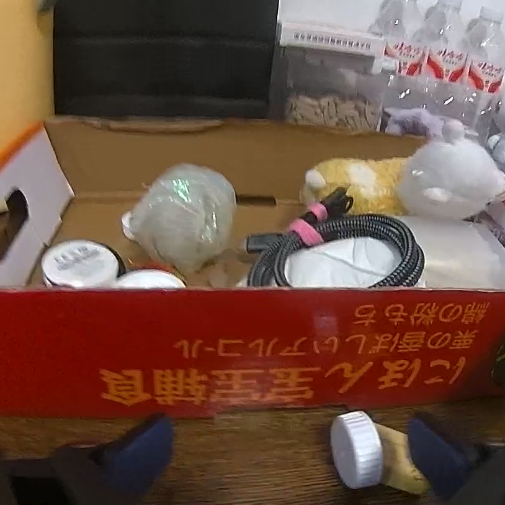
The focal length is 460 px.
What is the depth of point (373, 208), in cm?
29.3
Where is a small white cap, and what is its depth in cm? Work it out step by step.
Pixel: (357, 452)
Opposite edges: (349, 412), (364, 487)
Size in pixels = sqrt((364 - 349)^2 + (487 - 412)^2) = 76 px
Physical size: about 2.8 cm
Depth = focal length * physical size / size in pixels = 460 * 2.8 / 76 = 16.9 cm
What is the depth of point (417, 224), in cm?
27.4
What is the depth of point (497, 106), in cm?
55.6
